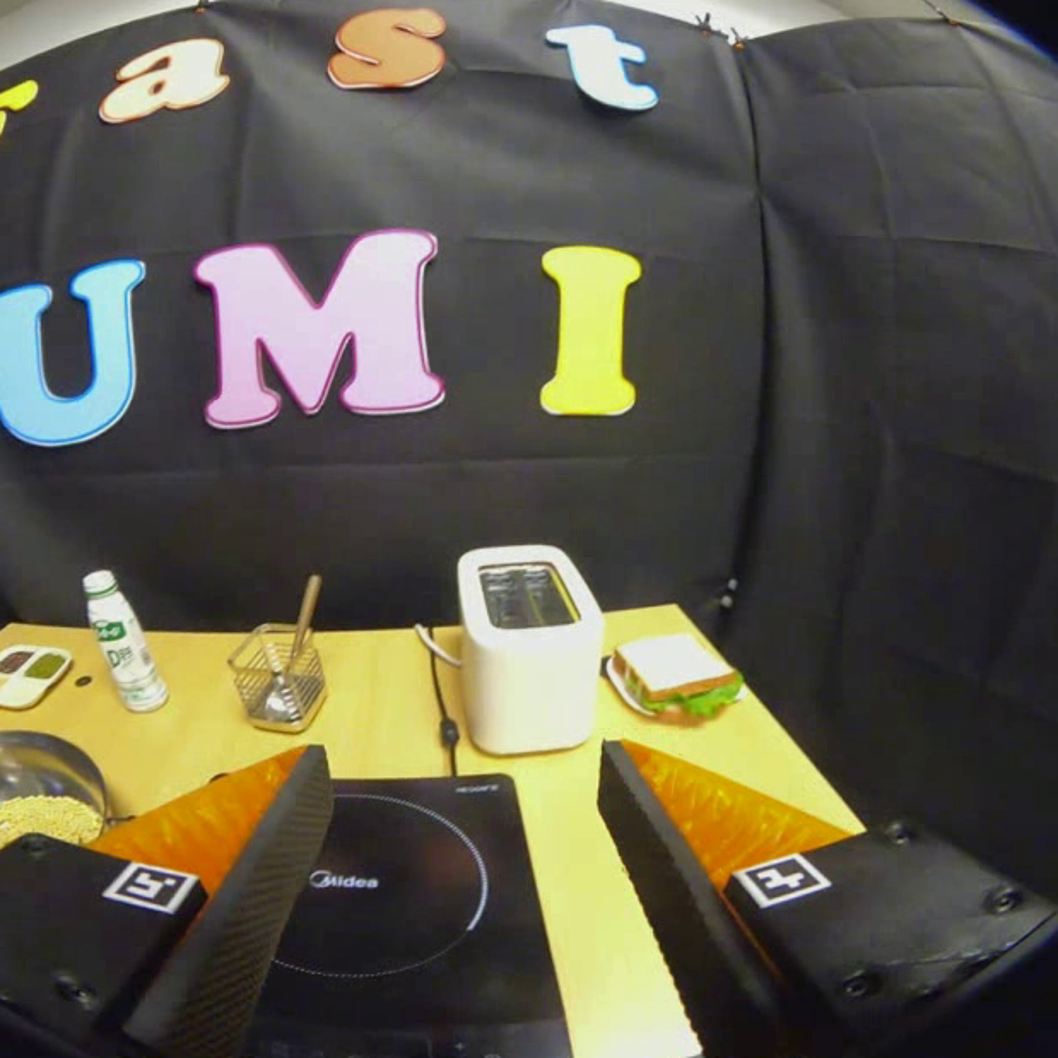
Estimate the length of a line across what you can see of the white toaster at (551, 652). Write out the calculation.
Physical span: about 13.1 cm
Endpoints: (461, 647), (602, 655)
Apparent span = sqrt((602 - 461)^2 + (655 - 647)^2) = 141 px
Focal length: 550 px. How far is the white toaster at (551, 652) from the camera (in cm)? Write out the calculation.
Distance = focal length * physical span / apparent span = 550 * 13.1 / 141 = 51.1 cm
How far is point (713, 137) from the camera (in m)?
0.809
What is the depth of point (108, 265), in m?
0.672
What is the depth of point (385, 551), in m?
0.924
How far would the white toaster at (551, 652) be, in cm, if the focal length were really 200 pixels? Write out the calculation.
Distance = focal length * physical span / apparent span = 200 * 13.1 / 141 = 18.6 cm
